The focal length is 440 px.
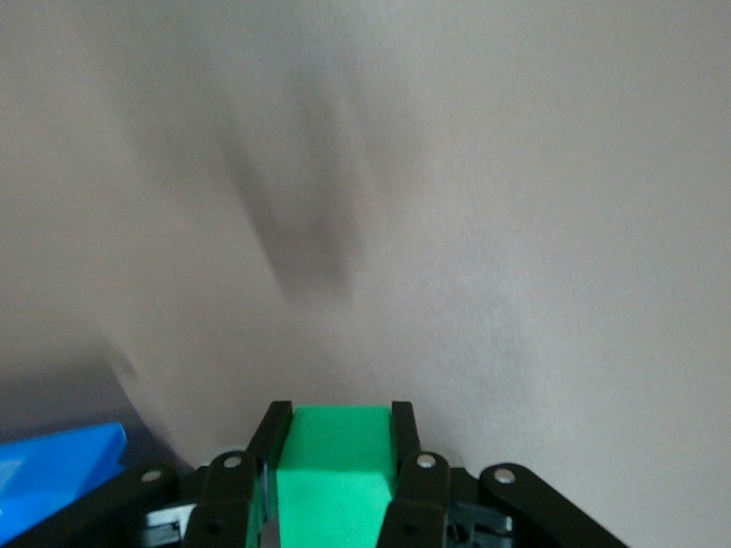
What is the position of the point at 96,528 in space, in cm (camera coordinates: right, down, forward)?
(-5.6, 5.2, 9.1)

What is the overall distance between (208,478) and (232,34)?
0.620ft

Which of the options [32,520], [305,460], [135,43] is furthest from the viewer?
[135,43]

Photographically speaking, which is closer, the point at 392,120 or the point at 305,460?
the point at 305,460

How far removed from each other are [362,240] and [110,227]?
134 millimetres

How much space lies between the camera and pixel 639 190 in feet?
0.697

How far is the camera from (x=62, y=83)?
21.4 centimetres

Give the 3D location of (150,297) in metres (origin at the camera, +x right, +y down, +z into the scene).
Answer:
(-0.121, 0.010, 0.245)

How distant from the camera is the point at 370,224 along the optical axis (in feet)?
0.746

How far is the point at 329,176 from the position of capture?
22.1 cm

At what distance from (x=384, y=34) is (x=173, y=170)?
0.401 ft

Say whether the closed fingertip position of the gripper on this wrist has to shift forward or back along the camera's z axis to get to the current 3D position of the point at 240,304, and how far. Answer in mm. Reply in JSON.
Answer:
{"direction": "forward", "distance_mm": 78}

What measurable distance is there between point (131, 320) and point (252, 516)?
195mm

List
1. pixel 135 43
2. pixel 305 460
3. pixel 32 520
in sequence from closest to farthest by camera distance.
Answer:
1. pixel 305 460
2. pixel 32 520
3. pixel 135 43

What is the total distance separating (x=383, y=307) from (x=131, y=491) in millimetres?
155

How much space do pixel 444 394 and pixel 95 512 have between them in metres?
0.190

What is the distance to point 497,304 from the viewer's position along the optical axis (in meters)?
0.236

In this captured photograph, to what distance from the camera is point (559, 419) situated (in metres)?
0.255

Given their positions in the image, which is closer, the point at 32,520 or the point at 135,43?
the point at 32,520

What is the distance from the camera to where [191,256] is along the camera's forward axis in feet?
0.772

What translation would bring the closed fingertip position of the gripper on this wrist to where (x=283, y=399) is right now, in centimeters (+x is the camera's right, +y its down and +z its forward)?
(-4.0, 0.9, 9.7)

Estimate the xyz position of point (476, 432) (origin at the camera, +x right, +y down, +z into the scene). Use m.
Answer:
(0.064, 0.091, 0.261)

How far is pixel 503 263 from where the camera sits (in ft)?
0.752

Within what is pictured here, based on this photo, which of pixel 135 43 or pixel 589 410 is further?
pixel 589 410

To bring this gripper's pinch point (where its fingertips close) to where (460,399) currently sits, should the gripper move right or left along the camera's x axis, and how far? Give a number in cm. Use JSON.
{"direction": "right", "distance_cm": 6.3}

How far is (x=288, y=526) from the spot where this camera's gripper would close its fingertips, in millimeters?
41

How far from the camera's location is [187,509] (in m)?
0.105
